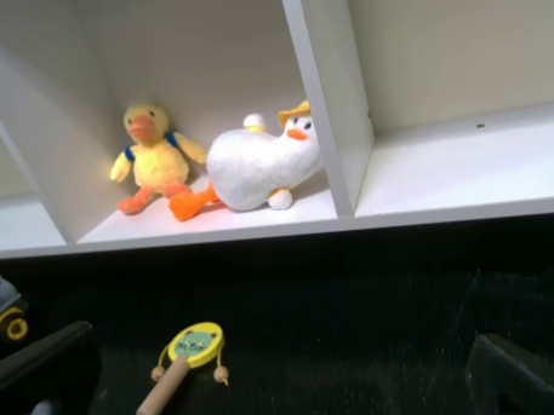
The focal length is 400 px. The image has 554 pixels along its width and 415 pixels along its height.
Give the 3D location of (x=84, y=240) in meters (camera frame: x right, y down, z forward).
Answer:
(-0.212, 0.036, 0.442)

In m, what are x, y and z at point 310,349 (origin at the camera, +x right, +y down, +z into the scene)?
(0.028, 0.116, 0.321)

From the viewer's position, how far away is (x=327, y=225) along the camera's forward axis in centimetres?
32.8

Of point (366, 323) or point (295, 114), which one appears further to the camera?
point (295, 114)

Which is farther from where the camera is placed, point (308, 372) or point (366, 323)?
point (366, 323)

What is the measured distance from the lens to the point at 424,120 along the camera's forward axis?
45.7cm

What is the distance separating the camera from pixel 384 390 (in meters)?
0.267

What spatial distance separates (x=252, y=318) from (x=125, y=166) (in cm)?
25.8

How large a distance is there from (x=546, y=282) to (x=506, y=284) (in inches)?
1.14

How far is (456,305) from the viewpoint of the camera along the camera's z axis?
31.5 centimetres

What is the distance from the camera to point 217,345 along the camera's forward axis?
1.117 ft

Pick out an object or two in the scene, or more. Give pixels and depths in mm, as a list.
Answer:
- rattle (184, 361): 331 mm

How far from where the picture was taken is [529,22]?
1.248 feet

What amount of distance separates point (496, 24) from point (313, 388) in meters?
0.384

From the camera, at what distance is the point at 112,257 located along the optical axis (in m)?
0.610

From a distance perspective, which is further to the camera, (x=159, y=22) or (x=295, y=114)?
(x=159, y=22)

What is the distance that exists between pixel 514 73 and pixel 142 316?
0.475 m

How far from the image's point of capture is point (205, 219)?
392 mm
